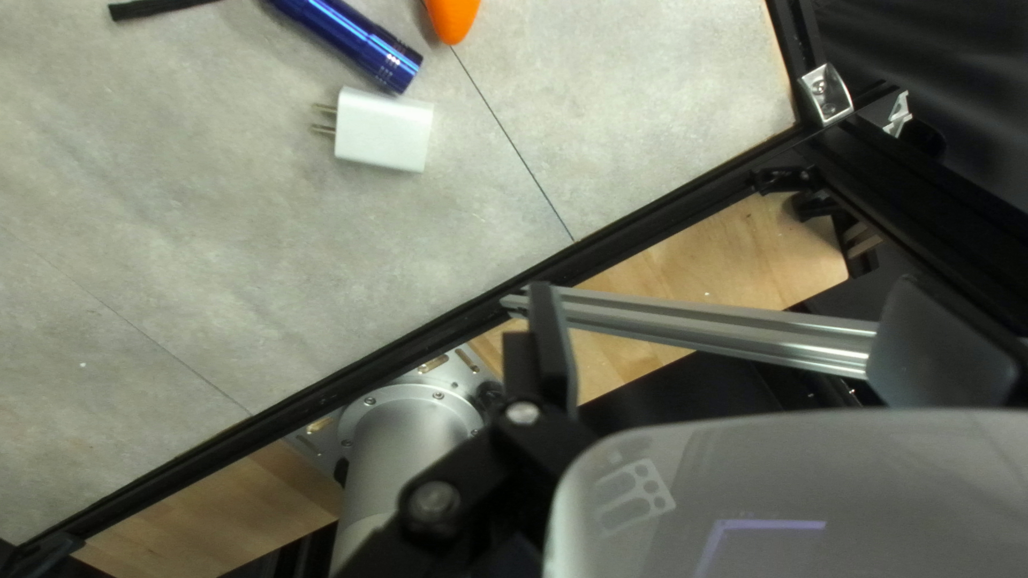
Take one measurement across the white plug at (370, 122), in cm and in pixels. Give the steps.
Physical size ≈ 3.8 cm
Opposite edges: (364, 162), (376, 94)
Apparent size = √((376 - 364)² + (162 - 94)²) = 69 px
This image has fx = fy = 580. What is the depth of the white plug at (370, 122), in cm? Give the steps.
Depth = focal length × physical size / apparent size = 580 × 3.8 / 69 = 31.9 cm
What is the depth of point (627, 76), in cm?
34.3
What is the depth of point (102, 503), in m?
0.519
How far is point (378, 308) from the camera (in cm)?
42.5
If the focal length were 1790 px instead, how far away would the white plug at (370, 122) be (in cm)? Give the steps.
Depth = focal length × physical size / apparent size = 1790 × 3.8 / 69 = 98.6 cm
